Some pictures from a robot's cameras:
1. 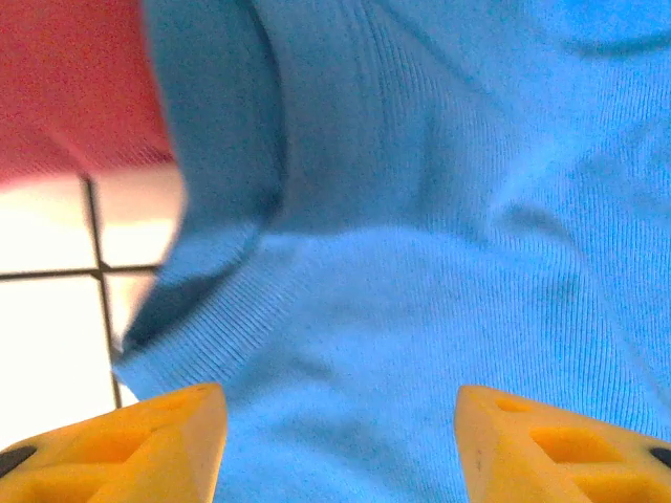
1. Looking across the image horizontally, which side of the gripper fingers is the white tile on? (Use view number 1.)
left
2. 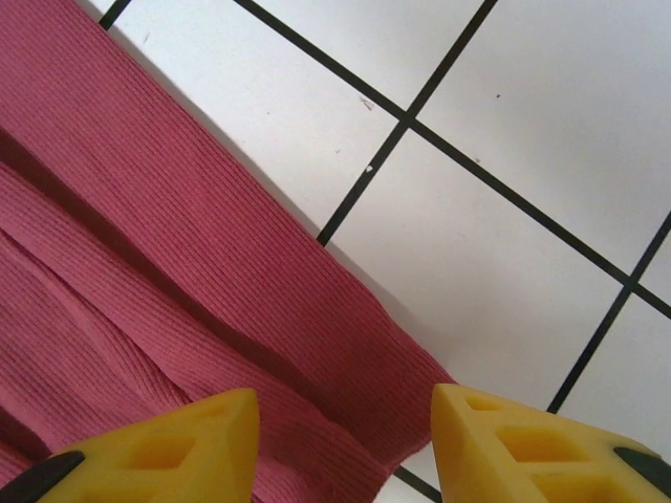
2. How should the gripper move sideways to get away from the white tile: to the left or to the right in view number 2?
left
